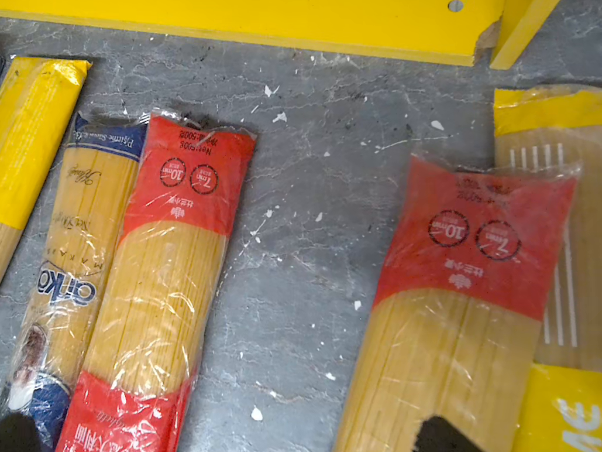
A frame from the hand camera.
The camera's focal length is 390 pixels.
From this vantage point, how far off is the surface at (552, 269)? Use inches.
9.7
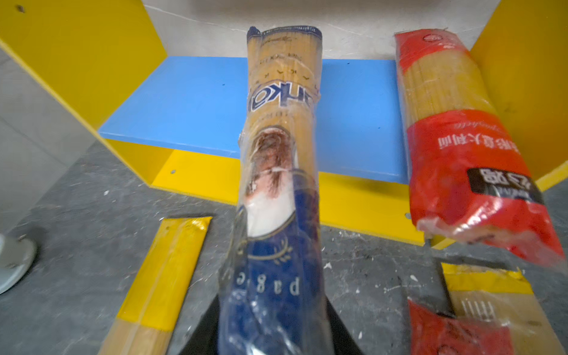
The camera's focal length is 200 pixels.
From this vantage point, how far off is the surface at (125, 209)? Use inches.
14.6
